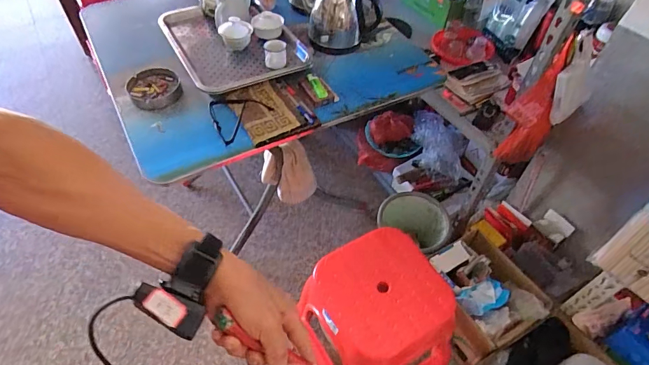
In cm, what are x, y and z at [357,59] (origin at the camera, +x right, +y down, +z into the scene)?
(8.7, -32.2, 105.3)

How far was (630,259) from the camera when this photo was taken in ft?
2.731

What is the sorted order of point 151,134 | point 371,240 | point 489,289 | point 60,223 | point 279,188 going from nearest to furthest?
point 60,223 → point 151,134 → point 371,240 → point 489,289 → point 279,188

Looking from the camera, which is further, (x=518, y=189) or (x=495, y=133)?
(x=518, y=189)

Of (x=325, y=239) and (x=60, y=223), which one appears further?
(x=325, y=239)

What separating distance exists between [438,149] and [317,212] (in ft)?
1.715

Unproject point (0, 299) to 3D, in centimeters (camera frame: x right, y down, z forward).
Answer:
(-105.3, 38.2, 131.0)

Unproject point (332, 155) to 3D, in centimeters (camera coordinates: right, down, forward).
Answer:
(3.4, -11.6, 172.3)

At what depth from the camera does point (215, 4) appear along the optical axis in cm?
104.3

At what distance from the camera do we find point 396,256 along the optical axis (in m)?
0.924

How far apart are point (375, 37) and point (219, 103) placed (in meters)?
0.505

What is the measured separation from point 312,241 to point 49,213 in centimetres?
117.9

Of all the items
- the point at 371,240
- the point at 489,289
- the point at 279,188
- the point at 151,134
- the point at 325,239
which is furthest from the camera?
the point at 325,239

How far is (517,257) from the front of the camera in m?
1.225

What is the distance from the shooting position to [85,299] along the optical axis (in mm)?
1345

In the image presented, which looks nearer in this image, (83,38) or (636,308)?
(636,308)

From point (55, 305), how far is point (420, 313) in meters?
1.193

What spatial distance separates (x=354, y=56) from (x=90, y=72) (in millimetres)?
1903

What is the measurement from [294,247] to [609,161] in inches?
39.34

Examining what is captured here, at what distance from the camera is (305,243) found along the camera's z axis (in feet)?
4.906

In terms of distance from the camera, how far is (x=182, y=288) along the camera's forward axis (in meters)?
0.394

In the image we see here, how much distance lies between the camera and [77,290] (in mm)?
1362

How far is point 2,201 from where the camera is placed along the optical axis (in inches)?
13.84
